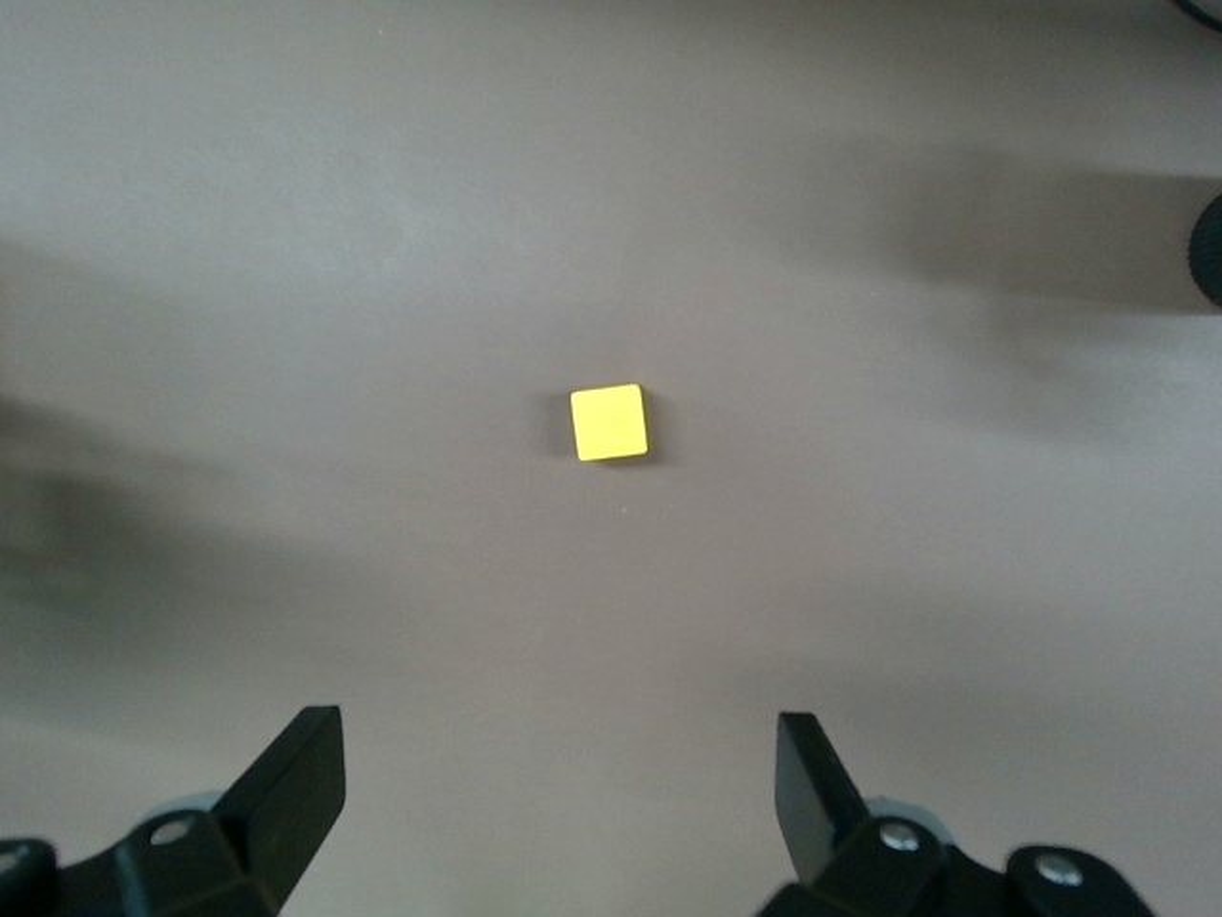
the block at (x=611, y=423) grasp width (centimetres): 5.3
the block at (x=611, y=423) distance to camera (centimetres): 53.3
